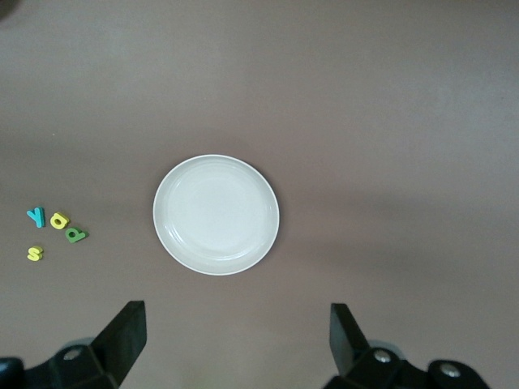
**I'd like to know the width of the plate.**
I'd say 19.8cm.

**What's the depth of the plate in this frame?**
Somewhere near 50.8cm.

